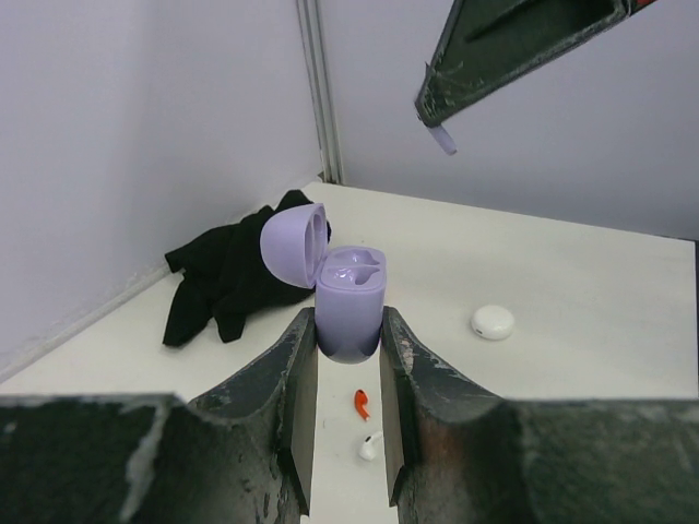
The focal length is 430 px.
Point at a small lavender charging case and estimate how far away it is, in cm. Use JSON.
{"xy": [347, 275], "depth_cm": 12.3}
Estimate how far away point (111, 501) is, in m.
0.030
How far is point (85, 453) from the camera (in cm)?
3.2
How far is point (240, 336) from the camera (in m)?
0.546
